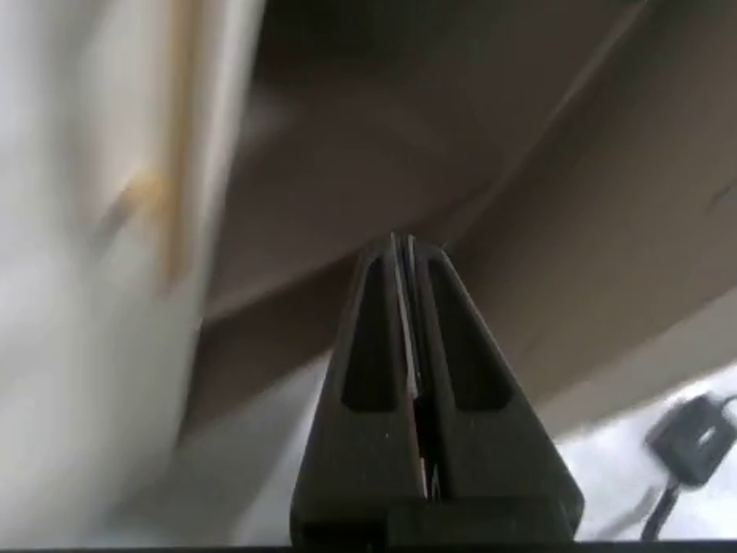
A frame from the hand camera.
Q1. How far away from the viewer does the point at <389, 224> sit?
A1. 46.2 cm

Q2. what depth is the point at <550, 21> at
A2. 45.7 cm

Q3. how far apart the point at <389, 224> and the point at <283, 116>
A3. 15.0 cm

Q4. Report the depth difference of the point at <607, 487> with respect to the point at <372, 178>.
A4. 38.4 cm

Q5. Say the depth of the point at <709, 418>.
A5. 95.2 cm

